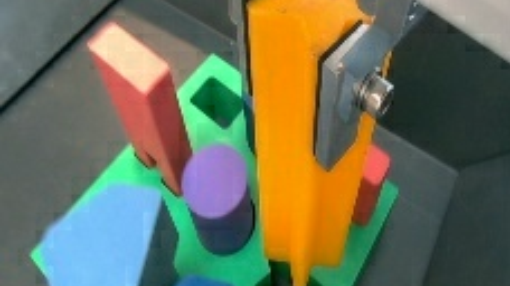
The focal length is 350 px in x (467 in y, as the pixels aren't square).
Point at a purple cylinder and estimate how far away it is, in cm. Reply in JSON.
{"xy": [215, 184], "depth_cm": 26.0}
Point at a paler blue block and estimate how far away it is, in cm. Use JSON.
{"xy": [108, 260], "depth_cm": 18.1}
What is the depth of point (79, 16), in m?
0.479
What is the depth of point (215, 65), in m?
0.382
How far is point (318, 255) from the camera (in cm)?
21.7
